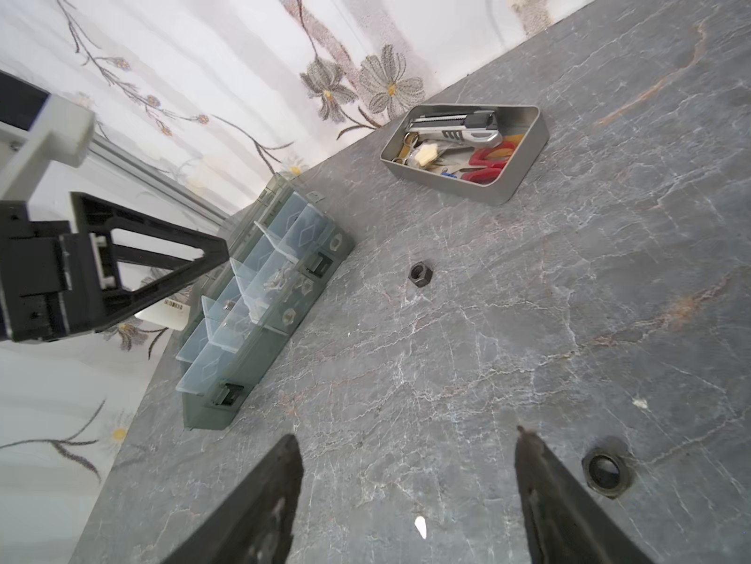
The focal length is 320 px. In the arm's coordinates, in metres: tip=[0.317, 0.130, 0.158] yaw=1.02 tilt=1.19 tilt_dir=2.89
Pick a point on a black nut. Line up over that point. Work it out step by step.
Black nut: at (605, 471)
Where the gripper would land: (551, 482)
Offset right in the picture ~ 0.031 m
Offset up in the picture ~ 0.004 m
Picture right, in the arm's axes = (cos(yaw), sin(yaw)) = (cos(1.02), sin(1.02)) = (0.523, 0.852)
Picture up, in the arm's axes = (-sin(yaw), cos(yaw)) = (-0.852, 0.523)
Move = offset right * picture right + offset up * picture up = 0.031 * (0.523, 0.852) + 0.004 * (-0.852, 0.523) = (0.013, 0.029) m
Goal = tip + move = (0.317, 0.130) + (0.013, 0.029) = (0.330, 0.159) m
Length of the move = sqrt(0.013**2 + 0.029**2) = 0.032 m
Lined up to begin with (within 0.02 m)? 0.032 >= 0.02, so no
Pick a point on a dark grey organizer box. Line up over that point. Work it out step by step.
Dark grey organizer box: at (256, 313)
Where the gripper would land: (551, 482)
Offset right in the picture ~ -0.297 m
Offset up in the picture ~ 0.181 m
Picture right, in the arm's axes = (cos(yaw), sin(yaw)) = (cos(1.02), sin(1.02)) = (0.523, 0.852)
Picture up, in the arm's axes = (-sin(yaw), cos(yaw)) = (-0.852, 0.523)
Move = offset right * picture right + offset up * picture up = -0.297 * (0.523, 0.852) + 0.181 * (-0.852, 0.523) = (-0.310, -0.158) m
Goal = tip + move = (0.317, 0.130) + (-0.310, -0.158) = (0.007, -0.028) m
Length of the move = sqrt((-0.310)**2 + (-0.158)**2) = 0.348 m
Lined up to begin with (within 0.02 m)? 0.348 >= 0.02, so no
